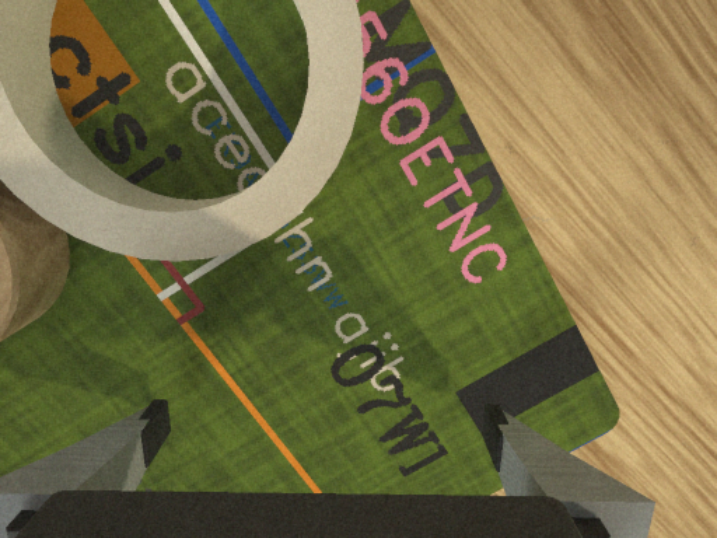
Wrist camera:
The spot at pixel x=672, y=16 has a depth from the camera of 14.3 cm.
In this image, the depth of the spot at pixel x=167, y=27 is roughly 13.6 cm.
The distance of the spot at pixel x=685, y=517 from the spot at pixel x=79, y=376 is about 24.5 cm.
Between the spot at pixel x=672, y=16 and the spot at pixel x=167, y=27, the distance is 15.0 cm.
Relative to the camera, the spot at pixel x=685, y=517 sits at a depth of 19.7 cm.
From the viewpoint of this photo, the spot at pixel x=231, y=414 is 17.1 cm away.
